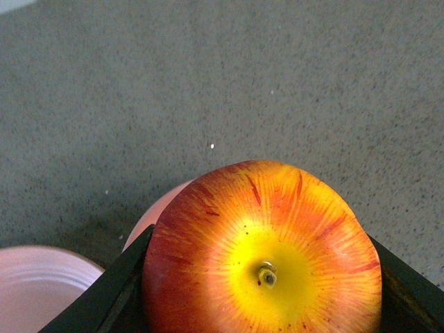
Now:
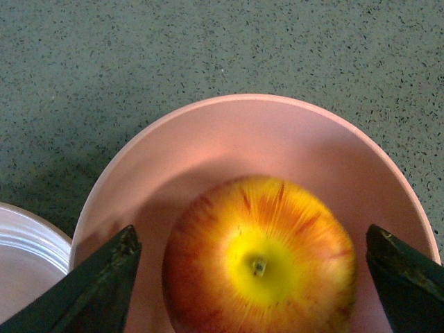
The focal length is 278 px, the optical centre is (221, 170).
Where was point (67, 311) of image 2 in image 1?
on the gripper
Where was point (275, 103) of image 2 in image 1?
hidden
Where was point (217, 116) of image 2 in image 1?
hidden
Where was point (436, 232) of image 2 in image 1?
hidden
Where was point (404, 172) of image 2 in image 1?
hidden
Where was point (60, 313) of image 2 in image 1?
on the gripper
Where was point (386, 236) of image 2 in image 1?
on the gripper
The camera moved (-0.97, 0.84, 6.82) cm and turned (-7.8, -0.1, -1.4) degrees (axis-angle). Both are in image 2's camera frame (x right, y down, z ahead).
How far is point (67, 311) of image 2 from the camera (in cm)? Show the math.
Same point in image 1: it moves with the camera, so can't triangulate
Depth ≈ 6.1 cm
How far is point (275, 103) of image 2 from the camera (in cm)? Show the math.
Same point in image 1: hidden, so can't triangulate
Depth ≈ 11.4 cm
